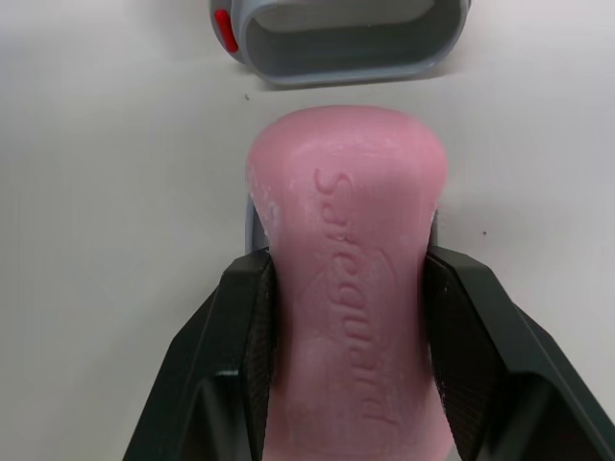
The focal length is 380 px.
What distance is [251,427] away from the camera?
63 millimetres

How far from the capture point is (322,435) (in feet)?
0.255

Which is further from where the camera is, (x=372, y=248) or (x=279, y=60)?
(x=279, y=60)

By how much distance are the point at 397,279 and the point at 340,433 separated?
3.4 centimetres

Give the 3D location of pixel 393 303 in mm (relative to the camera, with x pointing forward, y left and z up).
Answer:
(78, -18, -15)

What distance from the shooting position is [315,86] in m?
0.129

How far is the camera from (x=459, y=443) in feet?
0.226

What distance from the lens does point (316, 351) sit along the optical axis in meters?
0.079

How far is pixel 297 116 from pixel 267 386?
5.9cm

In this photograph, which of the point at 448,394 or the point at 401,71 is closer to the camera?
the point at 448,394

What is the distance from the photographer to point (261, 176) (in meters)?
0.083

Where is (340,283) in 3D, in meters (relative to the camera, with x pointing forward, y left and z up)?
(0.078, -0.006, -0.011)

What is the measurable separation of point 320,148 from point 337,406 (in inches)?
2.11

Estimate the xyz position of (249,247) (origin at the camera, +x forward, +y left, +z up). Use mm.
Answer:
(106, 17, -4)

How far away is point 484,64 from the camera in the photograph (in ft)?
0.414

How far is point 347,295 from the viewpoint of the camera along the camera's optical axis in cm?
7.8

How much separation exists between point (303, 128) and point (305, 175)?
1.2 cm

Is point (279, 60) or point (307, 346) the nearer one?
point (307, 346)

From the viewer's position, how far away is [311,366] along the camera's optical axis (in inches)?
3.09

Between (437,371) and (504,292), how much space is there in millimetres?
23
